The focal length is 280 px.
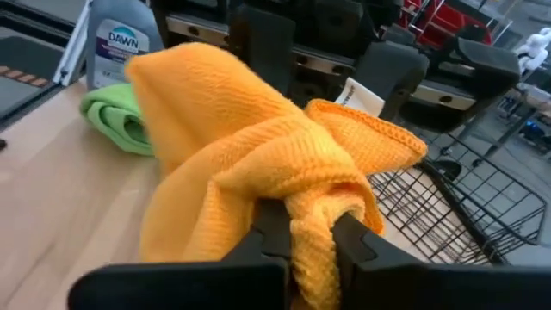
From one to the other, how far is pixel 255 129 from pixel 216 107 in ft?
0.067

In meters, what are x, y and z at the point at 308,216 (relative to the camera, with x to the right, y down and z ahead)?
(0.009, 0.017, 0.079)

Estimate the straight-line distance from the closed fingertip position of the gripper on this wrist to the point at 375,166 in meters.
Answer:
0.033

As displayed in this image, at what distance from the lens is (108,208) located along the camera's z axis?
27.7 centimetres

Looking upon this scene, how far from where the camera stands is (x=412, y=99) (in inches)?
6.33

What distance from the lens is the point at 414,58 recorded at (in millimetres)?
129

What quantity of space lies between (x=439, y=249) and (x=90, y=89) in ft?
1.874

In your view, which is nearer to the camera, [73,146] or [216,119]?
[216,119]

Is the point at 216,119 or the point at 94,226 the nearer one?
the point at 216,119

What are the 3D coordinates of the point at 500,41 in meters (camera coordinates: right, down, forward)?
(3.025, -1.549, 3.742)

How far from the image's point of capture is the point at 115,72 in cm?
37.0

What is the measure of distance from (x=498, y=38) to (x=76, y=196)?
16.378 ft

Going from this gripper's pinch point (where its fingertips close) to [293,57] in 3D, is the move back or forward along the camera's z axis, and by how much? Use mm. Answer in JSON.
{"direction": "forward", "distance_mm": 39}

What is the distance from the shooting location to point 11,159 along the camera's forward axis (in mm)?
277

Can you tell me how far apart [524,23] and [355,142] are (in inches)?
198.29

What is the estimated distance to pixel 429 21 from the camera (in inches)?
136.12

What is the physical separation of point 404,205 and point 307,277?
19.27 inches

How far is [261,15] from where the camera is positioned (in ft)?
0.412

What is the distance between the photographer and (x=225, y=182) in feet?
0.306

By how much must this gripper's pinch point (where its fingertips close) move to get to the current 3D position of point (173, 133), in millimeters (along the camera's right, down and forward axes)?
(-54, -28, 8)

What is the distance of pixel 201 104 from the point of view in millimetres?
109

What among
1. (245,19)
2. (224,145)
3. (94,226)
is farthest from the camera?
(94,226)

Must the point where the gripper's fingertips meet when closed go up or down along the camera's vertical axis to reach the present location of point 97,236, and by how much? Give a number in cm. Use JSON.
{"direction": "down", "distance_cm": 5.5}

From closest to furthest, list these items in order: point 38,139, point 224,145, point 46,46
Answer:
point 224,145 → point 38,139 → point 46,46

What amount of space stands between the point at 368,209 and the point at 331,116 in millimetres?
43

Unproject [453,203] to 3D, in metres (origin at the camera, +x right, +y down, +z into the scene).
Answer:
(0.359, 0.097, 0.565)

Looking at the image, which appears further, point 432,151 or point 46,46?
point 432,151
